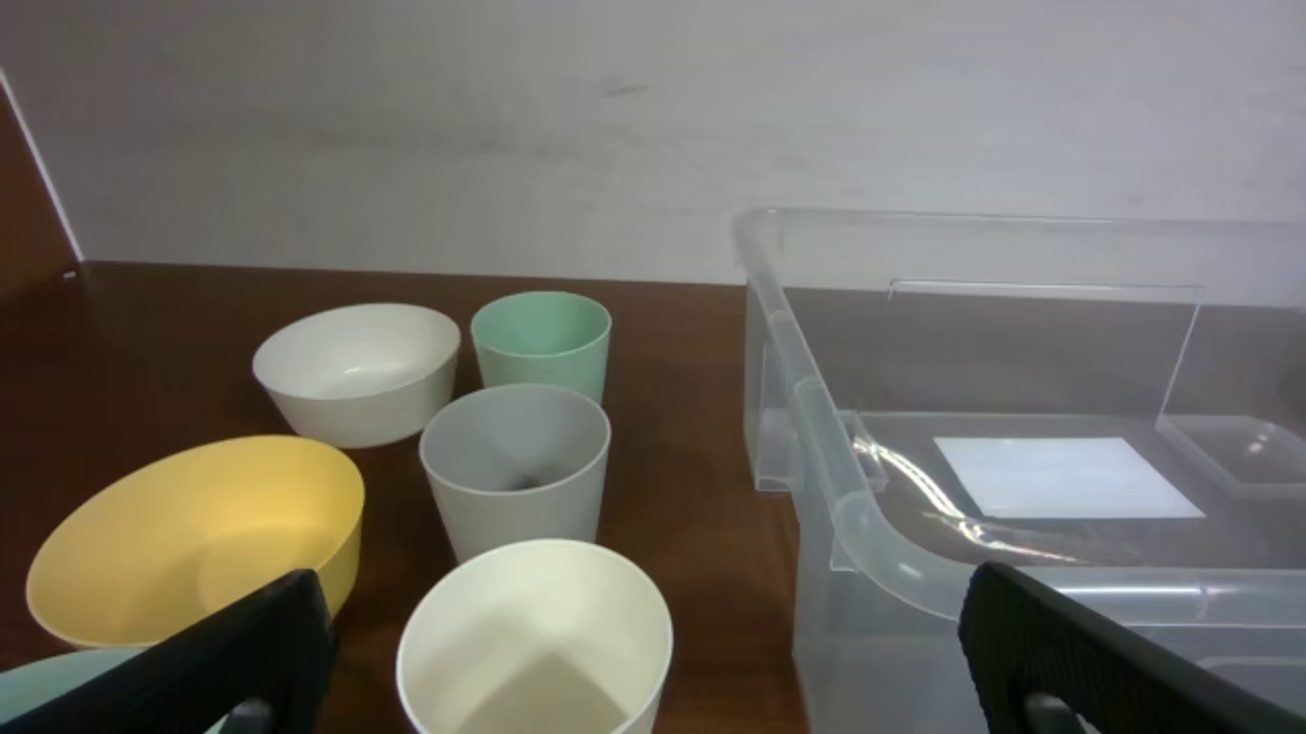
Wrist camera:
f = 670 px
I'm curious how wide the white bowl @ (356, 365) is. Tell me briefly.
Best guess: 11.2 cm.
Give me the range from the camera to the white bowl @ (356, 365). Tell me briefly.
45.1 cm, roughly.
Of the two, the white cup @ (537, 633) and the container @ (1027, 376), which is closest to the camera? Tell me briefly.
That would be the white cup.
Not the pixel distance, the real one: how far is the white bowl @ (356, 365) from the white cup @ (537, 633)? Tell me briefly.
Looks like 29.0 cm.
